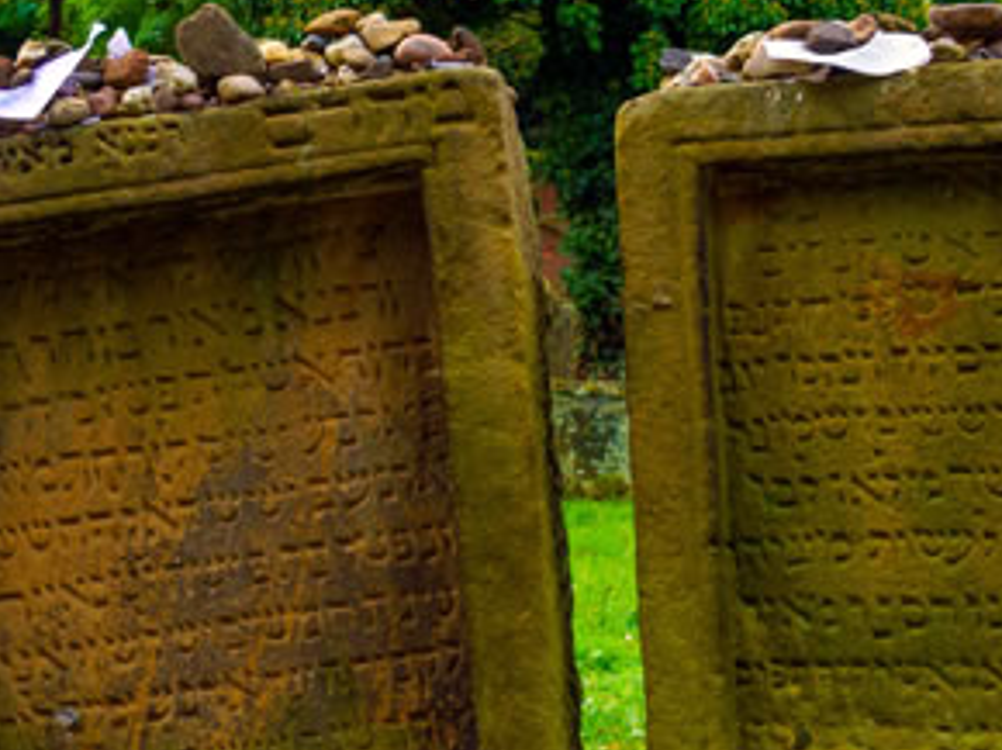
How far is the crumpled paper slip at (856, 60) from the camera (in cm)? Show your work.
Edge pixels: (766, 61), (933, 51)
Physical size ≈ 26.8 cm
Apparent size = sqrt((933 - 766)^2 + (61 - 51)^2) = 167 px
Focal length ≈ 1990 px
Distance from the camera = focal length * physical size / apparent size = 1990 * 26.8 / 167 = 319.4 cm
